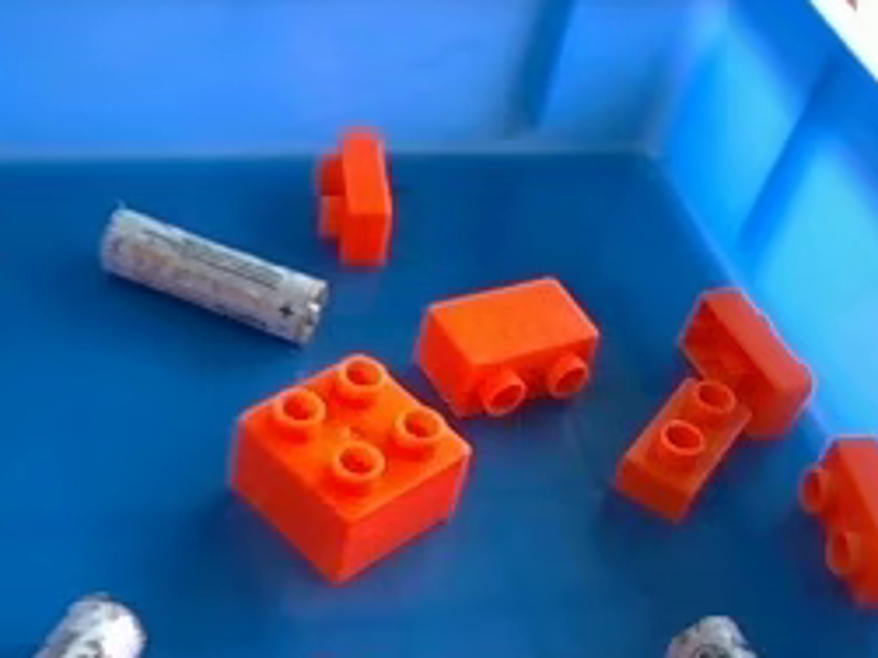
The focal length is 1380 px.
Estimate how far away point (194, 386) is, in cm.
27.2
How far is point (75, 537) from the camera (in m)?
0.244
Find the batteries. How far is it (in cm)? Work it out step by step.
Position in the image: (211, 274)
Edges: (103, 237), (320, 317)
Span in the image = √((320 - 103)² + (317 - 237)²) = 231 px
Real span ≈ 4.7 cm
Depth = focal length · real span / span in the image = 1380 · 4.7 / 231 = 28.1 cm
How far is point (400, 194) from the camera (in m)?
0.319
